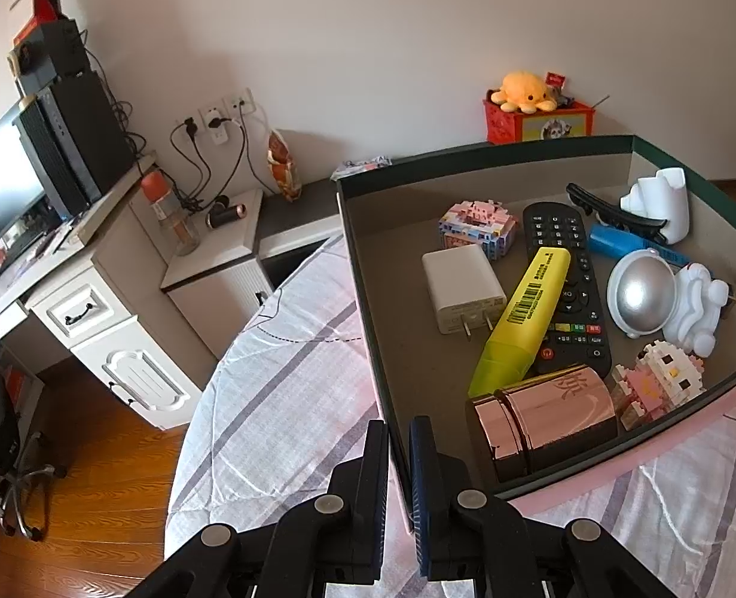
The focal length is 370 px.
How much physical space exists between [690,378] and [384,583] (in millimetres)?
165

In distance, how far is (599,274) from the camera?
205 millimetres

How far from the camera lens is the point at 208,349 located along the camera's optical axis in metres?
1.086

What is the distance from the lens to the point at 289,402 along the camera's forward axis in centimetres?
19.5

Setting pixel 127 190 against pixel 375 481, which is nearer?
pixel 375 481

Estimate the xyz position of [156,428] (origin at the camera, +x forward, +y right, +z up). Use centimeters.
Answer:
(109.3, -75.7, -43.4)

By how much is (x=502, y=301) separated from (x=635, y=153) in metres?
0.233

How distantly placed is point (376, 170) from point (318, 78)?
937 millimetres

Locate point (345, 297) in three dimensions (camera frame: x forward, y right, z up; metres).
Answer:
(0.249, -0.015, 0.001)

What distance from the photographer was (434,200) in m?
0.276

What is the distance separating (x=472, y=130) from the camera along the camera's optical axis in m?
1.155

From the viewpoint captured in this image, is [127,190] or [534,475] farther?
[127,190]

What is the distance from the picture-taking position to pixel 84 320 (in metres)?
0.721

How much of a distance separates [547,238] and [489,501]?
19.4 centimetres

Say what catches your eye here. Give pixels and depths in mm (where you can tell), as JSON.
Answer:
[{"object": "black remote", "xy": [568, 242]}, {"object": "desk", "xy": [63, 296]}, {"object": "pink box", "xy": [720, 403]}, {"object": "white charger", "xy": [460, 287], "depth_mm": 197}, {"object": "rose-gold tin", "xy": [547, 421], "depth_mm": 110}, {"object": "yellow highlighter", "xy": [529, 308], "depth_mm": 172}]

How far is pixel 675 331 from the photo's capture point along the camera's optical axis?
13.7 centimetres

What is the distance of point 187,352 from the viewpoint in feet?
3.173

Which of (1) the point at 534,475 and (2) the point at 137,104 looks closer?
(1) the point at 534,475
